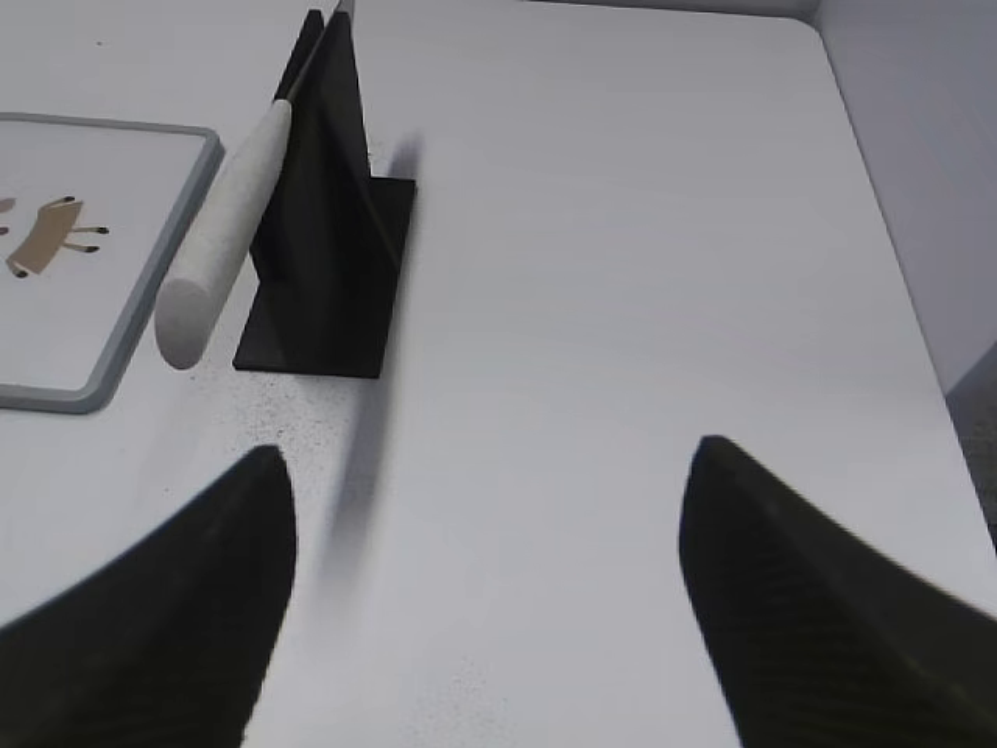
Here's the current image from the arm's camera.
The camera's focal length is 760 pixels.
State whether the black stand seen at <327, 250> appears left or right of the gripper.

left

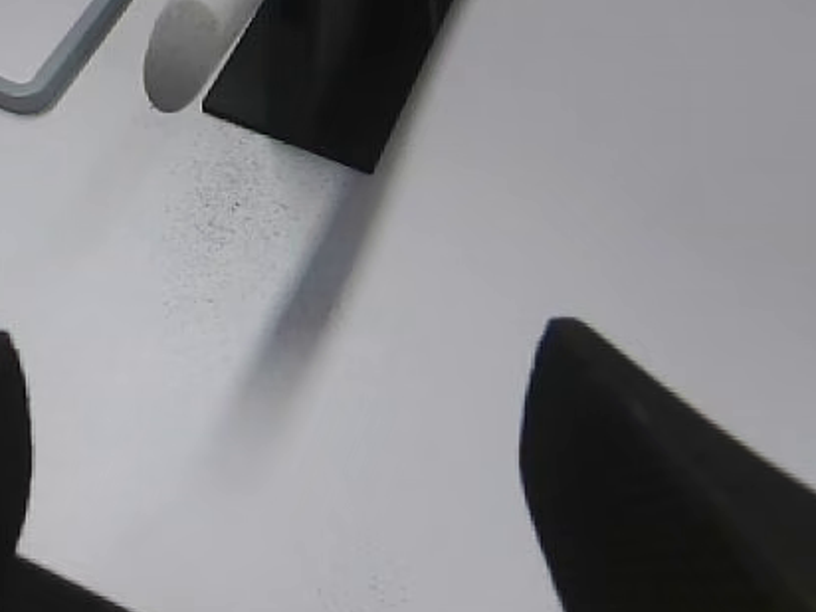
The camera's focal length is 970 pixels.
State whether the black stand seen at <321, 72> appears left or right of the gripper.

right

